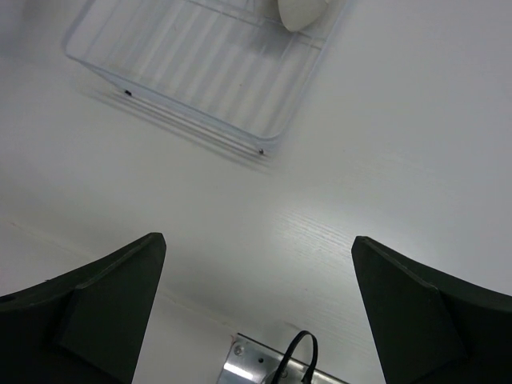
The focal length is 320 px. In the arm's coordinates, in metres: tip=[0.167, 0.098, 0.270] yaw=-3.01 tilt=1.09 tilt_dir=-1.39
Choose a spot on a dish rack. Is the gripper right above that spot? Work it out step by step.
Dish rack: pixel (222, 64)
Going straight down, the gripper lands at: (278, 261)
Offset right in the image ≈ -0.081 m
Offset up in the image ≈ 0.301 m
Image right, in the arm's axes = (cos(yaw), sin(yaw)) = (cos(-3.01), sin(-3.01)) = (-0.991, -0.131)
Image up, in the arm's axes = (-sin(yaw), cos(yaw)) = (0.131, -0.991)
Move = offset right × image right + offset up × image up = -0.081 × (-0.991, -0.131) + 0.301 × (0.131, -0.991) = (0.120, -0.288) m
Target = tip + move = (0.167, 0.098) + (0.120, -0.288) = (0.287, -0.190) m
Length of the move = √(0.120² + (-0.288)²) = 0.312 m
Lined up (within 0.02 m)? 0.312 ≥ 0.02, so no
